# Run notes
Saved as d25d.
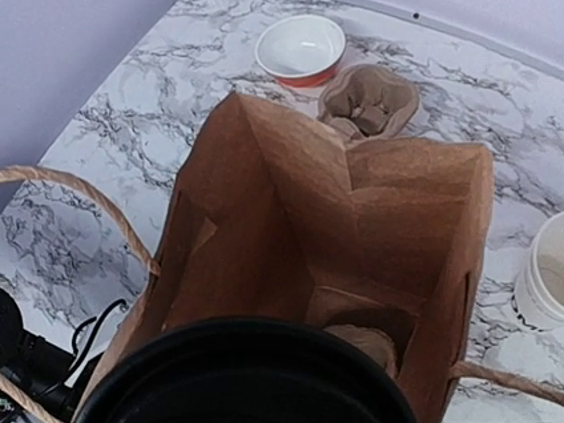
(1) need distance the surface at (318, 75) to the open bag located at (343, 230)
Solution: 12.7 in
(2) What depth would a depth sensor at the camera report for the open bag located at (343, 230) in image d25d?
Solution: 11.1 in
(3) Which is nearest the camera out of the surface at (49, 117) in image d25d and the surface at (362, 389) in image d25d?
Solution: the surface at (362, 389) in image d25d
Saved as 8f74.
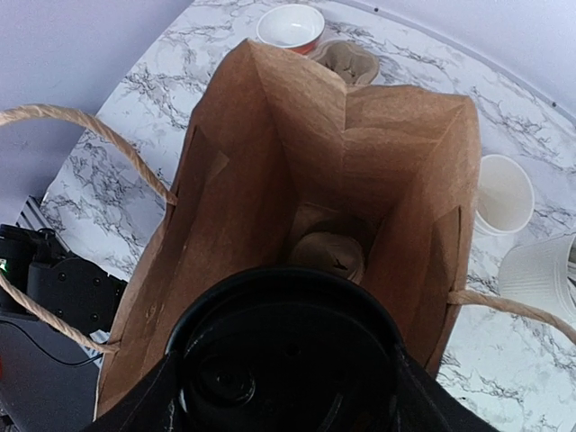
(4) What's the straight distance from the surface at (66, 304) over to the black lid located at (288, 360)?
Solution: 7.0 in
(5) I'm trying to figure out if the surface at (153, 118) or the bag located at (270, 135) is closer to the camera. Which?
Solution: the bag located at (270, 135)
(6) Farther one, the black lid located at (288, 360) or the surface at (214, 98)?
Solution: the surface at (214, 98)
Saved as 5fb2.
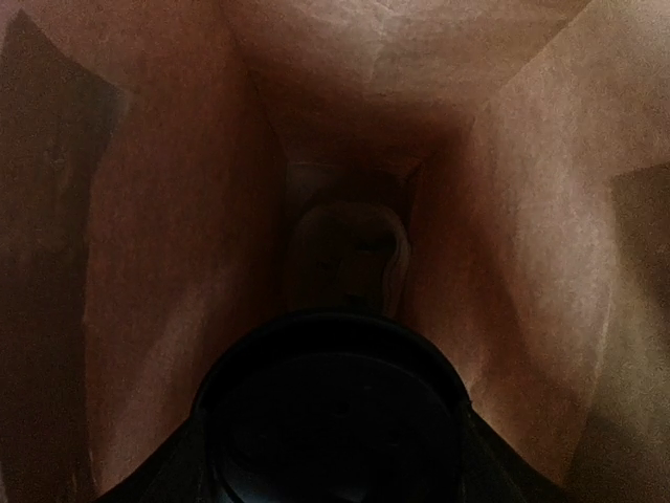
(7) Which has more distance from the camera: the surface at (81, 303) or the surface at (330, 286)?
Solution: the surface at (330, 286)
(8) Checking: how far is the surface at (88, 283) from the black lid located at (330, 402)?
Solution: 2.8 in
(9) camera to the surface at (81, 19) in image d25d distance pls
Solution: 26.4 in
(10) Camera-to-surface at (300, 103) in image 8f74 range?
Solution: 6.8 in
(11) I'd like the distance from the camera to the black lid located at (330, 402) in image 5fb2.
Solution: 3.5 in
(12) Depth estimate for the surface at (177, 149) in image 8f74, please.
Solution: 19.7 in
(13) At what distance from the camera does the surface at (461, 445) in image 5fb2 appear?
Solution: 3.1 in
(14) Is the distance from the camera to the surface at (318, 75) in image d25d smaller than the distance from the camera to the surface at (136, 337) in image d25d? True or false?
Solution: false
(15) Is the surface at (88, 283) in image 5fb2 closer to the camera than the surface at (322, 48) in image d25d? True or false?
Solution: true
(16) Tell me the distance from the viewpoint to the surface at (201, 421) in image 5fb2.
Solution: 3.4 in
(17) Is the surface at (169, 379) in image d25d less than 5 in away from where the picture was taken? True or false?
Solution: true
